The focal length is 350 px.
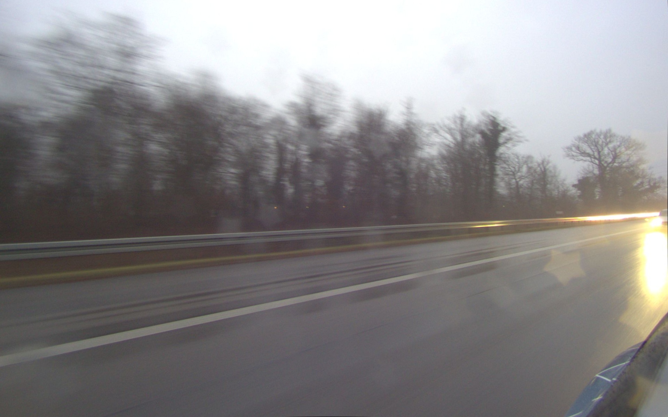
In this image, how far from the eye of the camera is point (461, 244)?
1399 centimetres

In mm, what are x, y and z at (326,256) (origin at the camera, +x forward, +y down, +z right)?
(10216, 1492, -97)

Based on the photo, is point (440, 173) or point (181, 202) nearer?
point (181, 202)

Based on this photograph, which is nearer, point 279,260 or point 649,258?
point 279,260

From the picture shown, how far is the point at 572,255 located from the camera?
10.7m

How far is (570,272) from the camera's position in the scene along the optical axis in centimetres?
791

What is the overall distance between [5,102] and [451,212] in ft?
123

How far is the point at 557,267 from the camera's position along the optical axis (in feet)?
28.2

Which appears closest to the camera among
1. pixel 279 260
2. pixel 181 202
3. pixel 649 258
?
pixel 279 260

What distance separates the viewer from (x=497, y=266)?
866 cm

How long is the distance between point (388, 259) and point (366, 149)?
21.6 metres

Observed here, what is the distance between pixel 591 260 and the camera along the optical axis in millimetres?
9885

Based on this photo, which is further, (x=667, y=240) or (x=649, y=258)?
(x=667, y=240)

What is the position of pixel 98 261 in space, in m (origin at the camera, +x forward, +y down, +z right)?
(11.71, 1.87, -7.83)

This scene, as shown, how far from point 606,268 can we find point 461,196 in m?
49.7

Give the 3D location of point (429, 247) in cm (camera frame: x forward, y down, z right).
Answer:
(1244, 150, 362)

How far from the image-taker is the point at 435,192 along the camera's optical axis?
5307cm

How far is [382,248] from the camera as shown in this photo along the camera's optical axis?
1229 centimetres

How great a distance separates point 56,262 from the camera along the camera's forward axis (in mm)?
13065

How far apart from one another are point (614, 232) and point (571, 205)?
59.2 meters

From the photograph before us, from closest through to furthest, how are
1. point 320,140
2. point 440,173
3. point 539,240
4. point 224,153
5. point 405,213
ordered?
point 539,240 < point 224,153 < point 320,140 < point 405,213 < point 440,173

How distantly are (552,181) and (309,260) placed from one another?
74099 millimetres

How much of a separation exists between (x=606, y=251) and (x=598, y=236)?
768 cm
